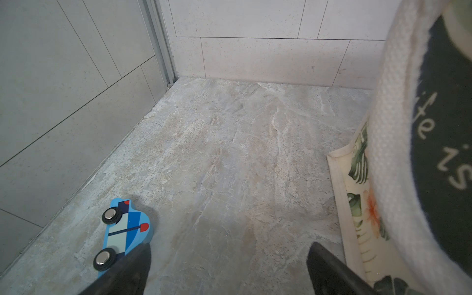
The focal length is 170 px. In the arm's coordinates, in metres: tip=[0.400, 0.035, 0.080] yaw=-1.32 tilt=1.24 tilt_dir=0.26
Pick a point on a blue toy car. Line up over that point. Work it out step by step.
Blue toy car: at (125, 229)
Spot straight below the gripper: (233, 274)
Error right in the image ≈ -0.103 m
Error up in the image ≈ 0.033 m
Image right, in the arm's axes = (cos(yaw), sin(yaw)) = (cos(-1.32), sin(-1.32)) = (0.248, -0.969)
Image up, in the arm's axes = (-sin(yaw), cos(yaw)) = (0.969, 0.248)
Move = error right × image right + error up × image up = -0.103 × (0.248, -0.969) + 0.033 × (0.969, 0.248) = (0.006, 0.108) m
New position = tip + move = (0.400, 0.035) + (0.006, 0.108) = (0.406, 0.143) m
Distance to move = √(0.006² + 0.108²) = 0.108 m
Lined up to begin with (within 0.02 m)? 0.108 ≥ 0.02, so no
